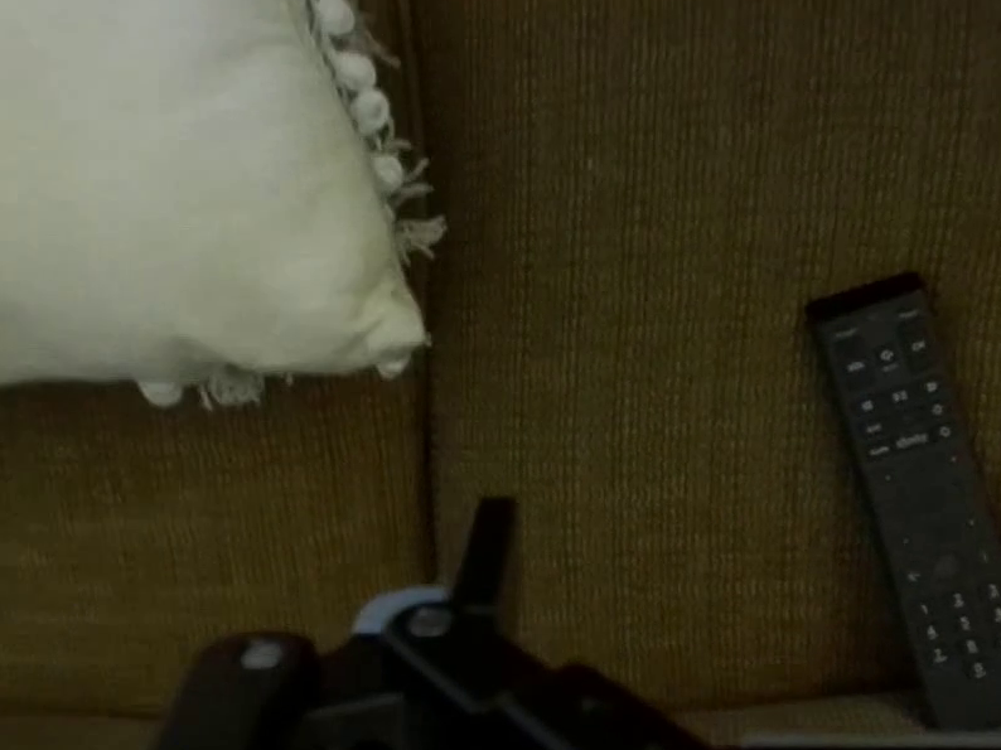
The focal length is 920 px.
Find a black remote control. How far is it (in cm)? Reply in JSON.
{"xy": [917, 494], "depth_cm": 35.9}
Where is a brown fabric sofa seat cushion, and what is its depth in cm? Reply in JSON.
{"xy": [647, 295], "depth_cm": 38.0}
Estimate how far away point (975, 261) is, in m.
0.358
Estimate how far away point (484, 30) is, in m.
0.369
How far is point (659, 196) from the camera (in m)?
0.371
